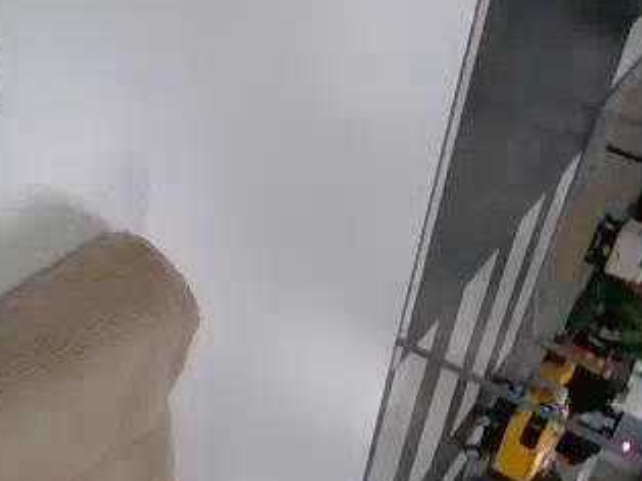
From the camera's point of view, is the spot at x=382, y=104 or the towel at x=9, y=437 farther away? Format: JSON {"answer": "spot at x=382, y=104"}
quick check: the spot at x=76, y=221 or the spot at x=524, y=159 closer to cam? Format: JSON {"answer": "spot at x=76, y=221"}
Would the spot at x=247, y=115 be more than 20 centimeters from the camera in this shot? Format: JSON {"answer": true}
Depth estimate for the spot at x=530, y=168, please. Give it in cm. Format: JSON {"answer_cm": 510}
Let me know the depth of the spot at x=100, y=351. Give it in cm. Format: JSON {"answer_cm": 31}
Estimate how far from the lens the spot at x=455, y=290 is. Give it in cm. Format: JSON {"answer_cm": 474}
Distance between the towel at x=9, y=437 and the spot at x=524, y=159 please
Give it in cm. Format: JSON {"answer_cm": 482}
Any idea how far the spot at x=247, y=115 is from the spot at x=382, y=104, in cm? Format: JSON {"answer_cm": 16}
